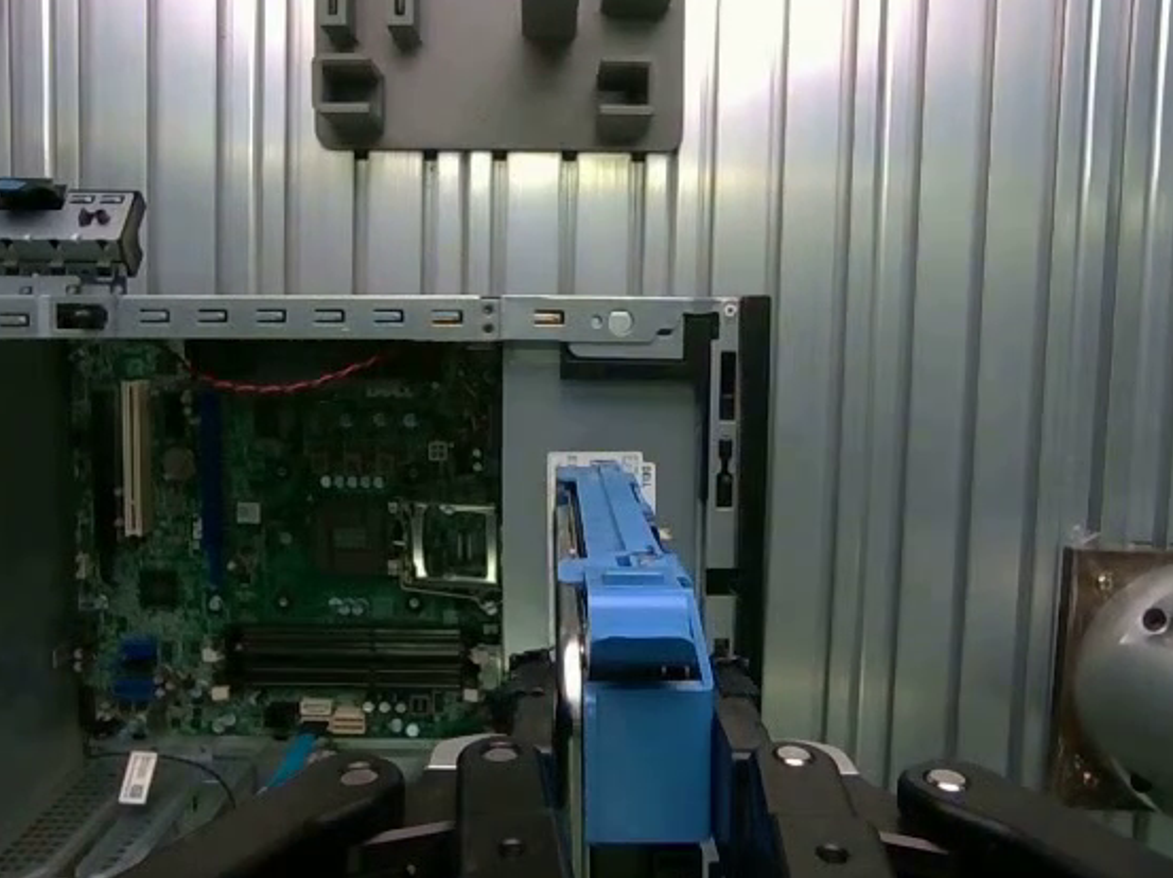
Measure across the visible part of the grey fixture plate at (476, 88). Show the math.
Physical size ≈ 20.0 cm
Edge pixels: (317, 8), (682, 11)
Size in pixels = √((682 - 317)² + (11 - 8)²) = 365 px
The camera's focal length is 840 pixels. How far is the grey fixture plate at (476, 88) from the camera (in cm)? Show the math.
Distance = focal length × physical size / size in pixels = 840 × 20.0 / 365 = 46.0 cm
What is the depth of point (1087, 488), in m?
0.492
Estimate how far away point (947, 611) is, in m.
0.496
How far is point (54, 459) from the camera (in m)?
0.450
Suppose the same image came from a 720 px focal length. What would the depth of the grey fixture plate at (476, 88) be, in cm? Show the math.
Distance = focal length × physical size / size in pixels = 720 × 20.0 / 365 = 39.5 cm
